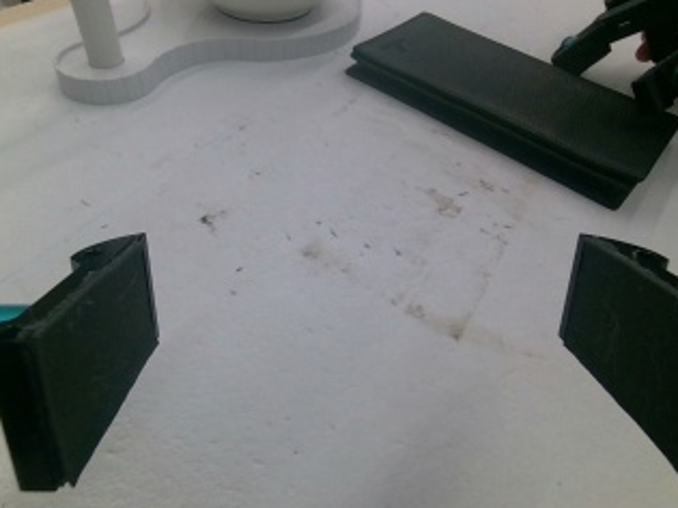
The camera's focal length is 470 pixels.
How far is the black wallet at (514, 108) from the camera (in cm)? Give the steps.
True span ≈ 18.4 cm
Edge pixels: (360, 44), (650, 165)
Span in the image = √((650 - 360)² + (165 - 44)²) = 314 px
Depth = focal length · true span / span in the image = 470 · 18.4 / 314 = 27.5 cm
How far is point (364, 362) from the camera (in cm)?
17.2
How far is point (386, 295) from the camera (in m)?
0.193
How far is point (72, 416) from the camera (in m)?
0.071
